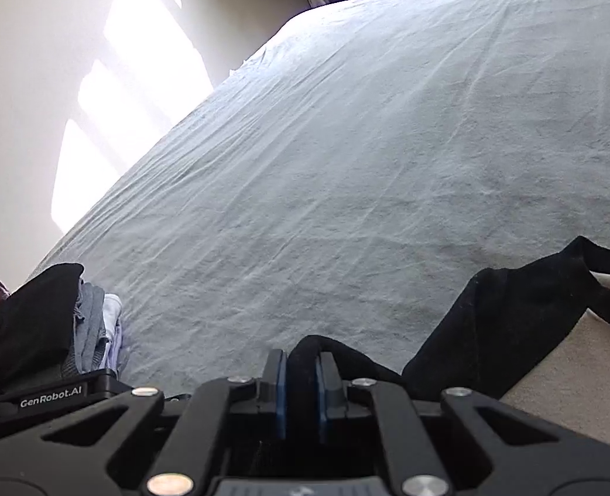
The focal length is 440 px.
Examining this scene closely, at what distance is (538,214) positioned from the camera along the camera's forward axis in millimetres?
302

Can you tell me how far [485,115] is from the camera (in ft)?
1.430

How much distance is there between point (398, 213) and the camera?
0.397 m

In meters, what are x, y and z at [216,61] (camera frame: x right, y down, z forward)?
(-0.454, -0.972, 2.084)

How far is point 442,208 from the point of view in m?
0.367

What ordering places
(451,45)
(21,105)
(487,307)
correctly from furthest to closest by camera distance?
(21,105)
(451,45)
(487,307)

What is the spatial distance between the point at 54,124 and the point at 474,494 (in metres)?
1.919

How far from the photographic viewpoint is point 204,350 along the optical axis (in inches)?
15.81

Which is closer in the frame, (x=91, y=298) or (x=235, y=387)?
(x=235, y=387)

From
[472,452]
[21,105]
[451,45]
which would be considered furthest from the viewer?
[21,105]

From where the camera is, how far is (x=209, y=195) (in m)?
0.685

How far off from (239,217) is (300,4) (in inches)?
91.71

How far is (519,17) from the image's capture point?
0.586 m

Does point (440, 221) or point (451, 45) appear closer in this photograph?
point (440, 221)

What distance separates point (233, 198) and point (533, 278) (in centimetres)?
45.6

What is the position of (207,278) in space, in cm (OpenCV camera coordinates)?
(-11.3, 3.5, 49.8)

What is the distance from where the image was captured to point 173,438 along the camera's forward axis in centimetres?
6.8

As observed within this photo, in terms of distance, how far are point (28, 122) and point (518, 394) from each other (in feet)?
6.128

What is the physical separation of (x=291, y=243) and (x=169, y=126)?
1707 millimetres

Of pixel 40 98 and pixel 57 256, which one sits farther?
pixel 40 98

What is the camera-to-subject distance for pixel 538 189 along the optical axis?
31.8cm

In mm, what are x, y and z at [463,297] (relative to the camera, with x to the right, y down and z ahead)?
(104, 32, 271)

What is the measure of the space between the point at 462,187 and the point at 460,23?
0.512m
